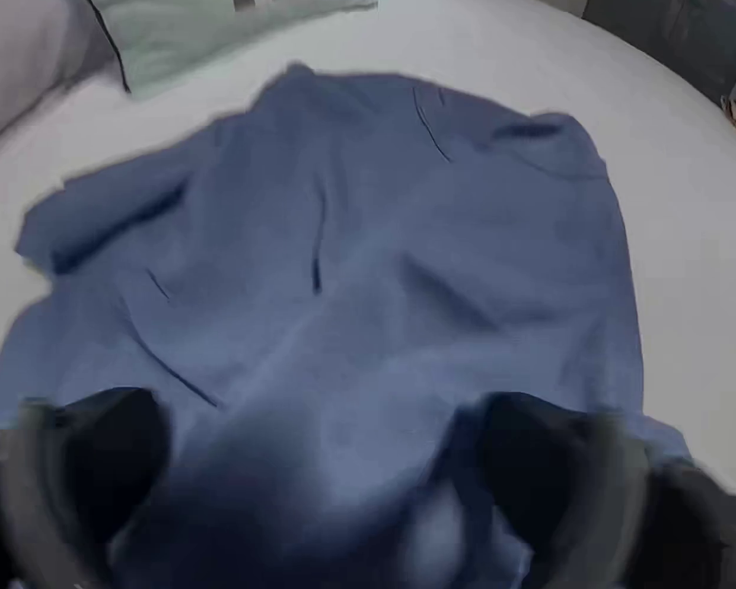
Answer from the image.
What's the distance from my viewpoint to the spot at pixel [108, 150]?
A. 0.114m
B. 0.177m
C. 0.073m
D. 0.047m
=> B. 0.177m
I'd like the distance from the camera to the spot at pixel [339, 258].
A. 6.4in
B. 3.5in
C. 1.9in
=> A. 6.4in
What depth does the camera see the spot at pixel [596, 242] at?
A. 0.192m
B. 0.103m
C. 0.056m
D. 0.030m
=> A. 0.192m
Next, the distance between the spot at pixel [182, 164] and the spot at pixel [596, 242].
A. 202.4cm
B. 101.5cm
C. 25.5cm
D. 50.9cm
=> C. 25.5cm
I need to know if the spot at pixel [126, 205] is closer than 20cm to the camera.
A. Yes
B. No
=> A. Yes
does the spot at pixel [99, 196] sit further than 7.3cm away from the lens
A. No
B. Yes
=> B. Yes
